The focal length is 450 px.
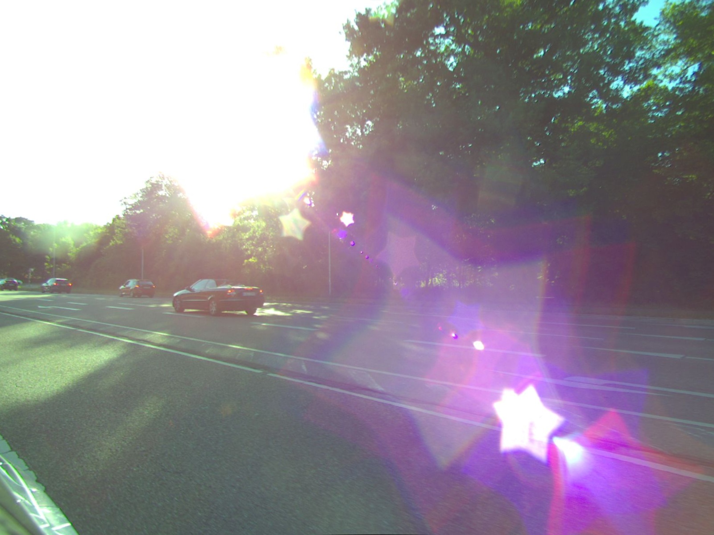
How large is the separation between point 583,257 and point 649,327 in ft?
32.4

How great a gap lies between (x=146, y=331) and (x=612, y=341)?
11359 millimetres

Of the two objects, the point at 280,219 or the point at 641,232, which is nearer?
the point at 641,232

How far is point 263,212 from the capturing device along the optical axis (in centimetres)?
3368

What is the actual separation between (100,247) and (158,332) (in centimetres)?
6645

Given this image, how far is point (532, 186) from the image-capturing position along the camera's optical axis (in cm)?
1469

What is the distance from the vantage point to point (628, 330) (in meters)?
11.5

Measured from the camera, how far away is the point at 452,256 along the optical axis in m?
38.5

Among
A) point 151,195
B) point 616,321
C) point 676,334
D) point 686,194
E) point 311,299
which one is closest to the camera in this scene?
point 676,334

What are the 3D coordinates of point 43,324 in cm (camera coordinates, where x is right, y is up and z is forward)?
(-971, -171, 1432)

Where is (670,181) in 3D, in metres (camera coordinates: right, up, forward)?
(13.51, 3.61, 18.52)

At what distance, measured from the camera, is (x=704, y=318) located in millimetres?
13699

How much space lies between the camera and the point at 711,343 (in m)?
9.08

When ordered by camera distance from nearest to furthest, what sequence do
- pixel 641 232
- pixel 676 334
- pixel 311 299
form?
pixel 676 334 < pixel 641 232 < pixel 311 299

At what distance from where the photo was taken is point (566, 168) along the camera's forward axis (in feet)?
48.9

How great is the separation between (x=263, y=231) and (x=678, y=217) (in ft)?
87.7

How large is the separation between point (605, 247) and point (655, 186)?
425 cm

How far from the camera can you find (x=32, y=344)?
9.91m

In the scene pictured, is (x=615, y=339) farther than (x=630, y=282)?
No

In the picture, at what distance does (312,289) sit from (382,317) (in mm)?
21364

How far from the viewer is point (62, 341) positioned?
10363mm

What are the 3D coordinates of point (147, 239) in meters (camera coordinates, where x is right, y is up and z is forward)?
(-25.23, 3.26, 55.00)

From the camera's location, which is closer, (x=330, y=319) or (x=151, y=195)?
(x=330, y=319)
